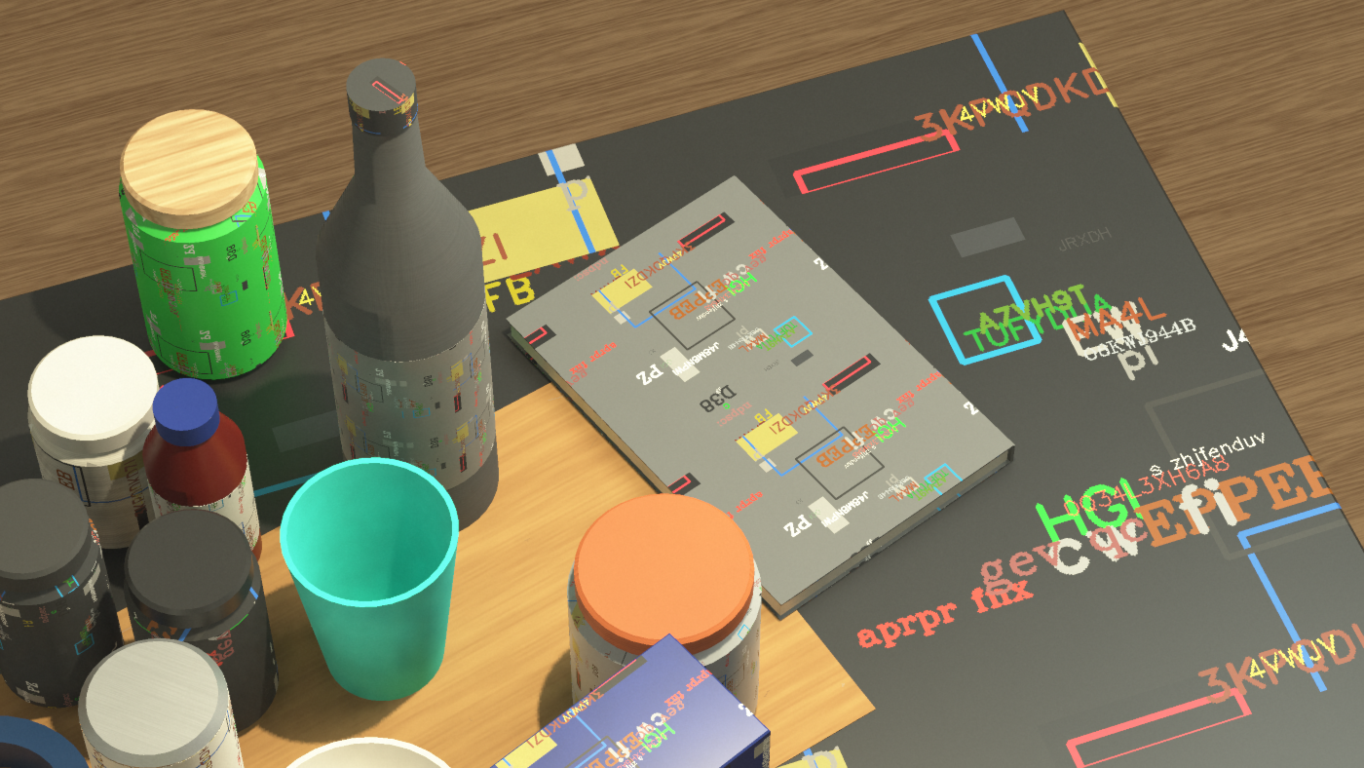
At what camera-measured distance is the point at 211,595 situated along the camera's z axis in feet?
5.261

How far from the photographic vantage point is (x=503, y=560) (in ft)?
5.738

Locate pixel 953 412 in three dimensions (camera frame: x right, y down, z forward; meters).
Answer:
(0.136, 0.014, 1.782)

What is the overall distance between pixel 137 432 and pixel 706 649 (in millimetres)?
299

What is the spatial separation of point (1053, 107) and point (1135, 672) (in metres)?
0.355

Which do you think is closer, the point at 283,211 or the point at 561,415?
the point at 561,415

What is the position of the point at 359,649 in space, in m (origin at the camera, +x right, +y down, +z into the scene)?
(-0.150, 0.123, 1.652)

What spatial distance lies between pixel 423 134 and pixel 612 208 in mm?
968

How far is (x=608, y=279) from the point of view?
6.010 feet

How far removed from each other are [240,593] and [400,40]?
1328mm

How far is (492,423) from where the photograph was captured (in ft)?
5.670

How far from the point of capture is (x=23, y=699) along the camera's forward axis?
5.562ft

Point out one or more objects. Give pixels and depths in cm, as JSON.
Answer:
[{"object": "bottle", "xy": [199, 458], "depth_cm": 166.2}, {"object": "jar", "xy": [663, 591], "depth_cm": 160.3}]

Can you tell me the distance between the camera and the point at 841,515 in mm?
1746

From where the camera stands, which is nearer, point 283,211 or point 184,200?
point 184,200

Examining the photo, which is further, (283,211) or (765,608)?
(283,211)

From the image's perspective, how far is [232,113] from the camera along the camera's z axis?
283.9 cm

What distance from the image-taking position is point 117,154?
2815 mm
